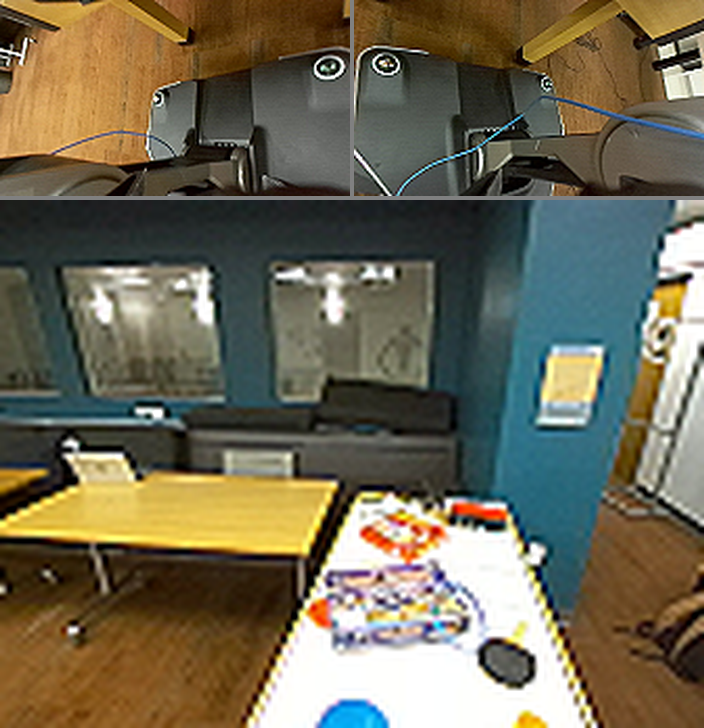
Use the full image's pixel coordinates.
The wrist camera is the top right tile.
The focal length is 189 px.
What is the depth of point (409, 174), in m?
0.416
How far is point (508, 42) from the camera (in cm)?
107.7
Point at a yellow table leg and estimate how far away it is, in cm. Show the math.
Position in the image: (563, 32)
Opposite edges: (563, 17), (574, 37)
Size in pixels = sqrt((574 - 563)^2 + (37 - 17)^2) = 23 px
Physical size: about 9.7 cm
Depth = focal length * physical size / size in pixels = 189 * 9.7 / 23 = 79.7 cm
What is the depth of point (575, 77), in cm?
142.3
